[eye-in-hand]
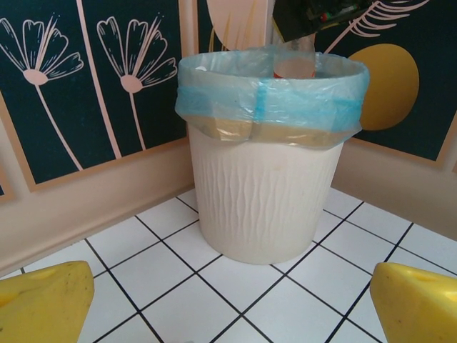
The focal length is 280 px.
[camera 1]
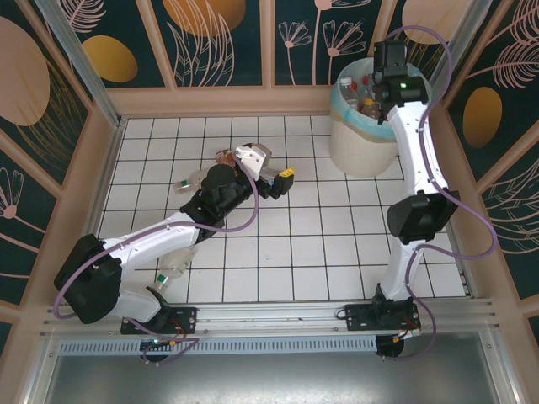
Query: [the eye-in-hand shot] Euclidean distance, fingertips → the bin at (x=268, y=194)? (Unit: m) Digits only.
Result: 0.298
